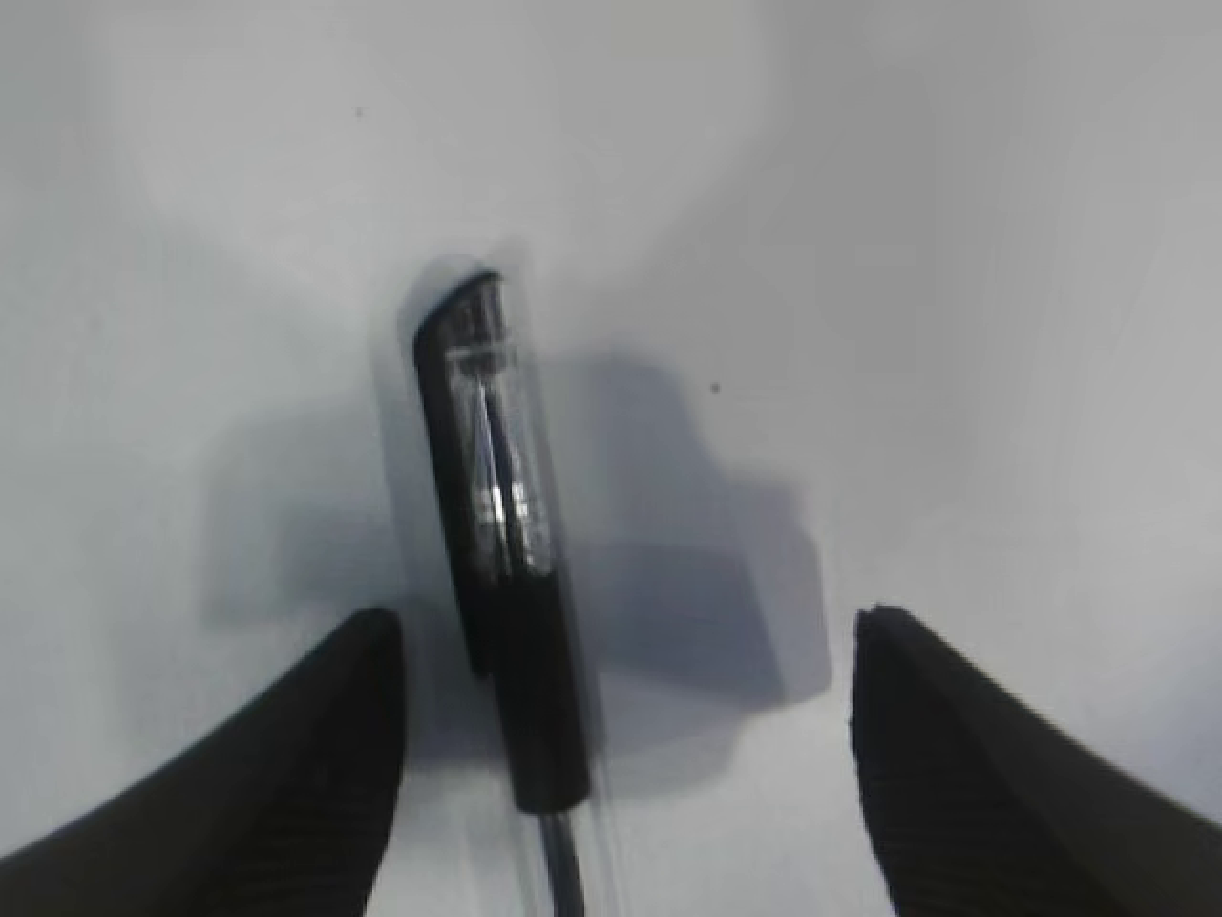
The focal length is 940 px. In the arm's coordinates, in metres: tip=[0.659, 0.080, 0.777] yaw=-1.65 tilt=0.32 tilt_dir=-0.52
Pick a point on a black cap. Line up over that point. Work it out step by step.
Black cap: at (501, 572)
Spot straight below the gripper: (625, 662)
Gap right in the image ≈ -0.017 m
Gap up in the image ≈ 0.014 m
Image right, in the arm's axes = (cos(yaw), sin(yaw)) = (cos(-1.65), sin(-1.65)) = (-0.079, -0.997)
Image up, in the arm's axes = (-sin(yaw), cos(yaw)) = (0.997, -0.079)
Move = gap right × image right + gap up × image up = -0.017 × (-0.079, -0.997) + 0.014 × (0.997, -0.079) = (0.015, 0.016) m
Target = tip + move = (0.659, 0.080) + (0.015, 0.016) = (0.674, 0.096) m
Distance to move = √(0.015² + 0.016²) = 0.022 m
Already lined up (within 0.02 m)? 0.022 ≥ 0.02, so no
